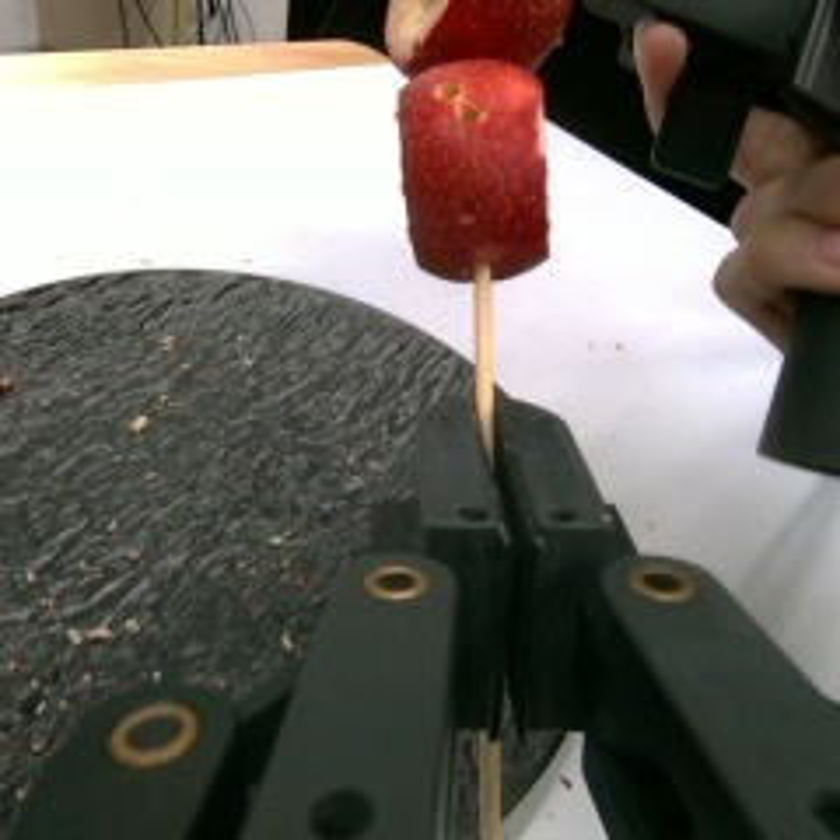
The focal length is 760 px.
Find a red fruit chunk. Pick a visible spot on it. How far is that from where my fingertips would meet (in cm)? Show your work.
Where the fingertips would meet: pixel (471, 471), depth ≈ 11.4 cm
Red fruit chunk: pixel (505, 43), depth ≈ 10.3 cm
Ahead = object depth - fingertip depth = 10.3 - 11.4 = -1.1 cm
Right of the fingertips ≈ 0.4 cm
Down from the fingertips ≈ -5.9 cm
Total distance = sqrt(ahead^2 + right^2 + down^2) = sqrt((-1.1)^2 + 0.4^2 + (-5.9)^2) = 6.0 cm
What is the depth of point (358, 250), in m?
0.357
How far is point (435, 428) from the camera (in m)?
0.100
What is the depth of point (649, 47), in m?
0.176
